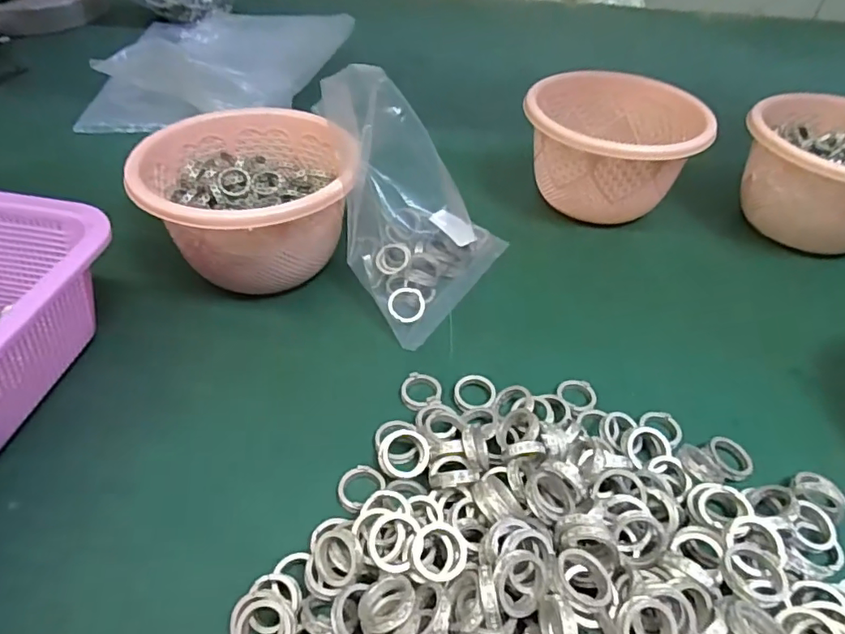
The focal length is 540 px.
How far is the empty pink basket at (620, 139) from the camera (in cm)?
47.6
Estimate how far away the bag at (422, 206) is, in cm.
37.6
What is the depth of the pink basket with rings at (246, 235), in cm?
39.7
